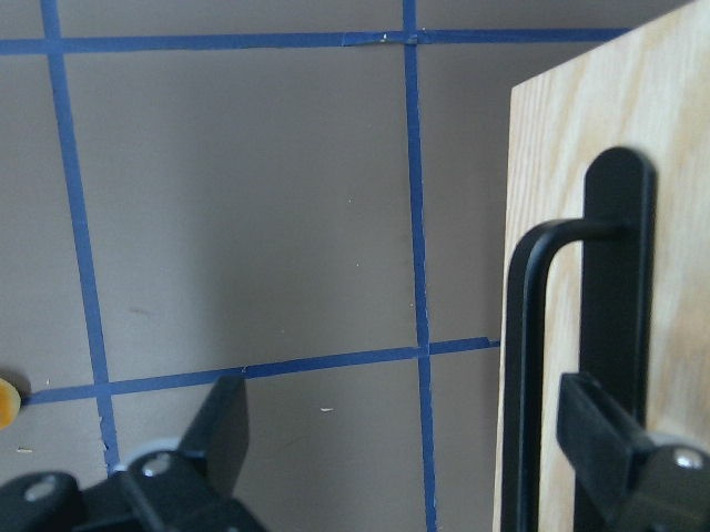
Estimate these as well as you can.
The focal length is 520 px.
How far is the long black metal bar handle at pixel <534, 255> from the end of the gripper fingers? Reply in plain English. 5.6 centimeters, roughly.
